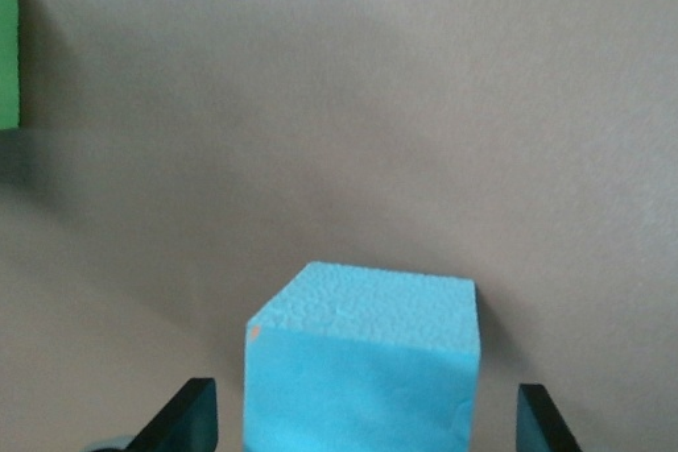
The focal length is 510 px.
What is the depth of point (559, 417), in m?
0.13
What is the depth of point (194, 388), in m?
0.14
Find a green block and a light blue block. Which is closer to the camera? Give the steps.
Green block: at (4, 45), depth ≈ 17.8 cm
Light blue block: at (362, 355), depth ≈ 12.0 cm
Comparison: 12.0 < 17.8
Closer to the camera: light blue block
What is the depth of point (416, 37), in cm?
16.6
